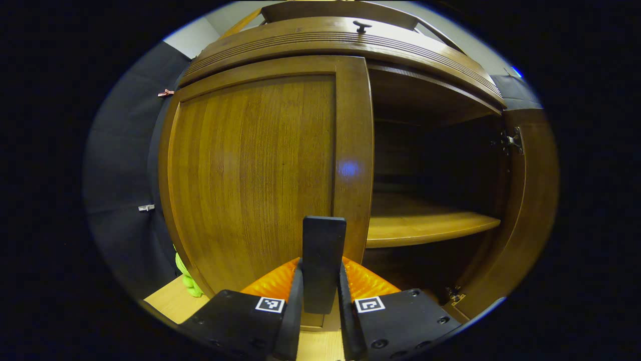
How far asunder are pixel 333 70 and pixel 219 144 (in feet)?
0.485

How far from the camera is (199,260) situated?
6.67 inches

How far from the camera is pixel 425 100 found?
194 mm

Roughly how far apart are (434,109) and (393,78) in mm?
164

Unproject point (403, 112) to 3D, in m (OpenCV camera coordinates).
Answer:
(0.206, -0.197, 0.319)

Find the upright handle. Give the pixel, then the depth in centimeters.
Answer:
[323,260], 11.2 centimeters

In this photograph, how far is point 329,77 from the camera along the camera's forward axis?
12.9 centimetres

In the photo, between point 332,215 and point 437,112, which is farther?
point 437,112

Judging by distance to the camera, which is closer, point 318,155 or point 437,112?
point 318,155

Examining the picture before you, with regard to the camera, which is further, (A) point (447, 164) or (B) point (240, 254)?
(A) point (447, 164)

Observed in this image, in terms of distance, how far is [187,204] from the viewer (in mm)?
155

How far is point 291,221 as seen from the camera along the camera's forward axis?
15.1cm

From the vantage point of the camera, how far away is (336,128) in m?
0.135

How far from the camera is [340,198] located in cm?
14.3

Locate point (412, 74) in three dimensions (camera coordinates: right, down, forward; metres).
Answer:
(0.113, -0.148, 0.125)

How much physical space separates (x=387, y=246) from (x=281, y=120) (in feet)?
0.593

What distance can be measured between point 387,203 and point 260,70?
330 mm

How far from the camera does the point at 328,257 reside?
0.365 ft
